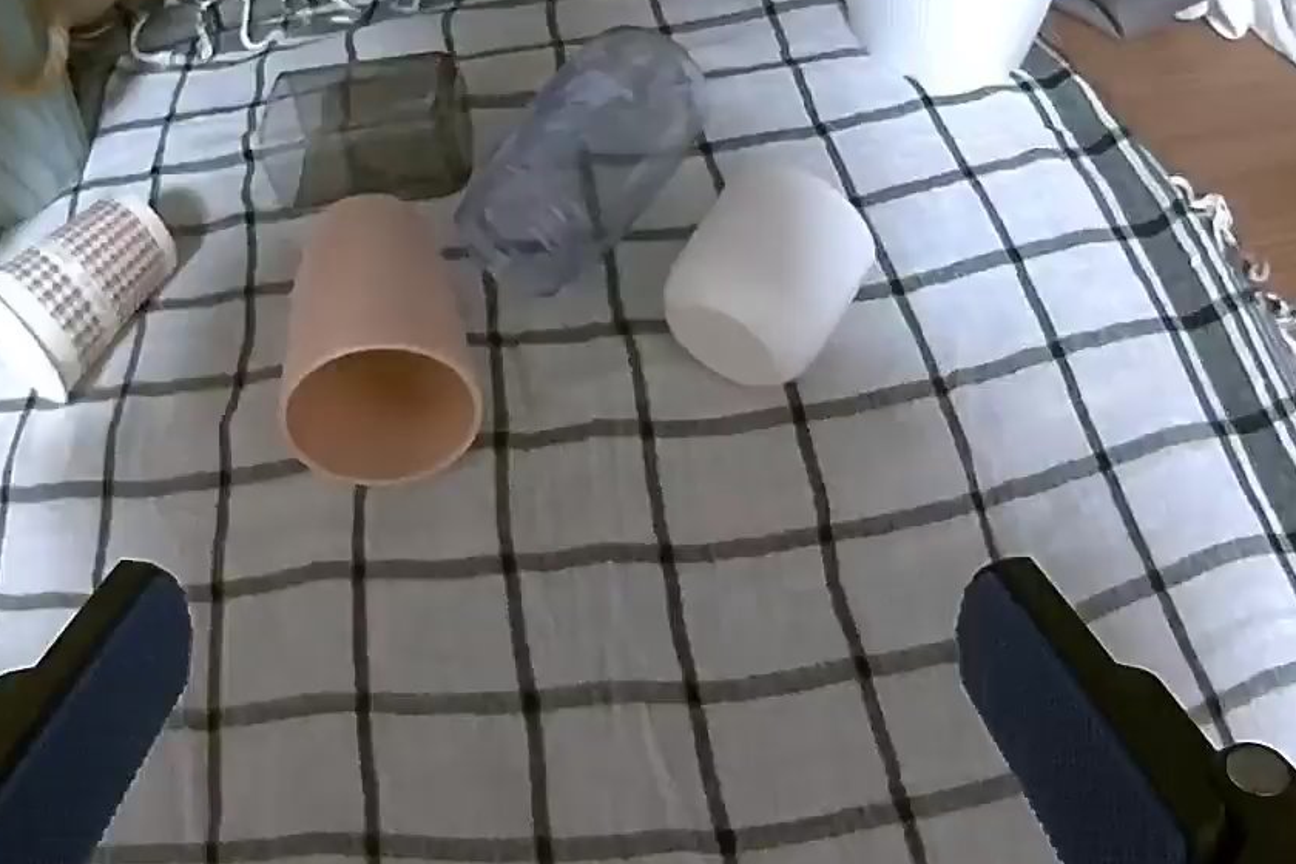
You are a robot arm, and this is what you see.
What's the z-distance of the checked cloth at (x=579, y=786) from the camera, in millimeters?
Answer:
about 285 millimeters
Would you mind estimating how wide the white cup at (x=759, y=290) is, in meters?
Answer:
about 0.063 meters
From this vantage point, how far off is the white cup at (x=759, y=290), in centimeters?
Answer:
about 33.8 centimeters
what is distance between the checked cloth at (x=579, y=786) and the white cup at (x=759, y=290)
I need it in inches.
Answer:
about 7.2 inches
